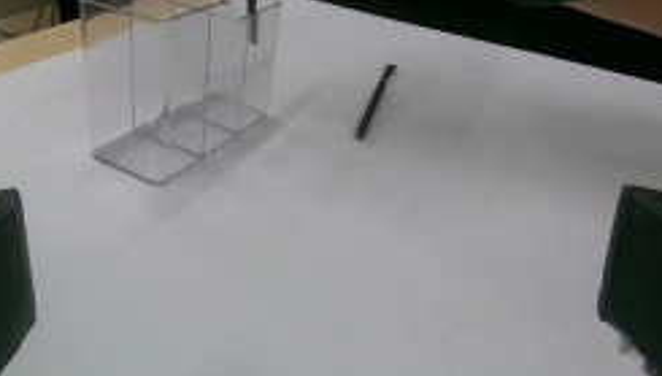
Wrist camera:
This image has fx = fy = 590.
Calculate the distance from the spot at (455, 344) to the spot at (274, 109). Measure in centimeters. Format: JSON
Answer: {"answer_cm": 23.6}
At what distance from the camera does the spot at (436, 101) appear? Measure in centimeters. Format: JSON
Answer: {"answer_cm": 49.9}
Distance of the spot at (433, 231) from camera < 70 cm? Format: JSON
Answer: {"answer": true}
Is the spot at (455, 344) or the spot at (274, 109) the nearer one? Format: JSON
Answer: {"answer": "spot at (455, 344)"}
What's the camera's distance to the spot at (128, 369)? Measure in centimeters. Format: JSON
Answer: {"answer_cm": 22.9}
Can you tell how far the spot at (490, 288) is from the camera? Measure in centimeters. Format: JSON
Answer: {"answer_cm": 31.0}
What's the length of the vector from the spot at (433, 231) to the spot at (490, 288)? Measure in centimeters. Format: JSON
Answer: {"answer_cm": 4.8}
